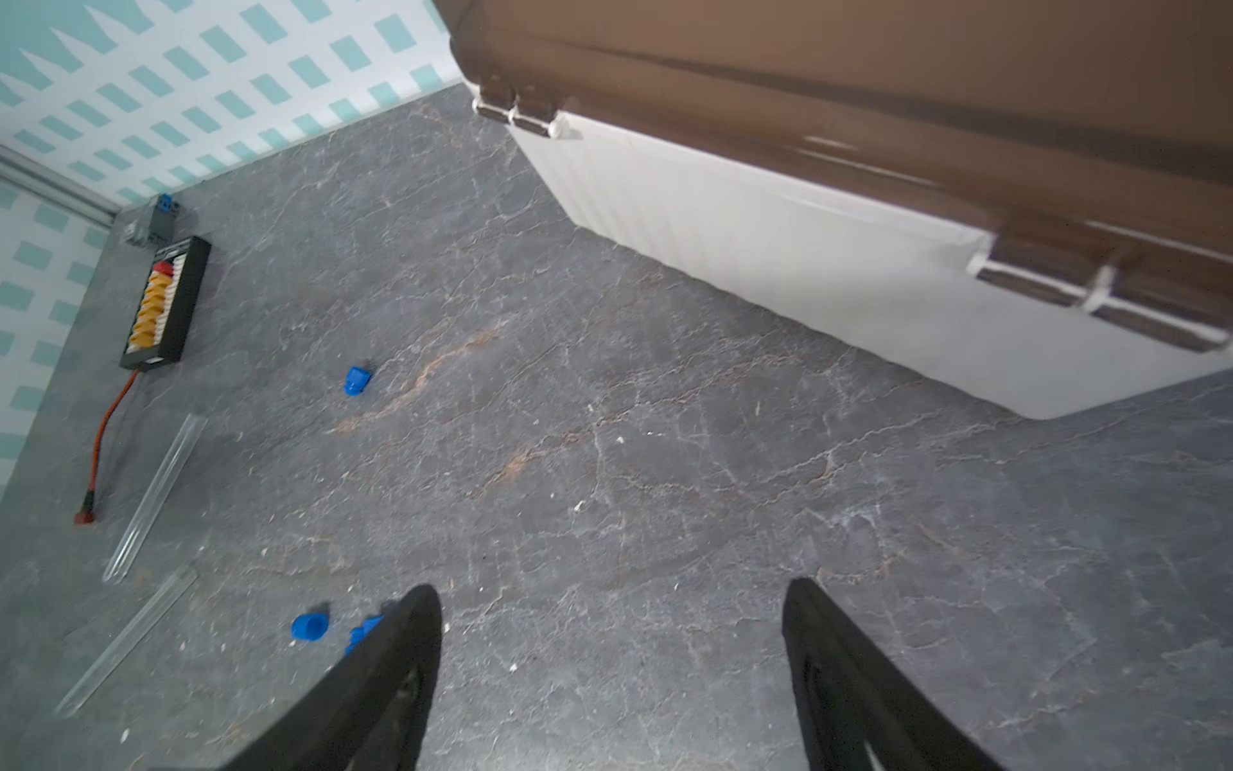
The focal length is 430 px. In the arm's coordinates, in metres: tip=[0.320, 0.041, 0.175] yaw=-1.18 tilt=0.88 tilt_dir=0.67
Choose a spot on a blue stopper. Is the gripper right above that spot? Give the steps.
Blue stopper: at (310, 624)
Spot straight below the gripper: (704, 581)
Gap right in the picture ≈ -0.274 m
Gap up in the picture ≈ -0.032 m
Picture right, in the arm's axes = (cos(yaw), sin(yaw)) = (cos(-1.18), sin(-1.18)) = (0.381, -0.925)
Picture up, in the arm's axes = (-sin(yaw), cos(yaw)) = (0.925, 0.381)
Move = gap right * picture right + gap up * picture up = -0.274 * (0.381, -0.925) + (-0.032) * (0.925, 0.381) = (-0.134, 0.241) m
Target = tip + move = (0.320, 0.041) + (-0.134, 0.241) = (0.186, 0.282) m
Length of the move = sqrt((-0.134)^2 + 0.241^2) = 0.276 m
Lined up (within 0.02 m)? 0.276 >= 0.02, so no
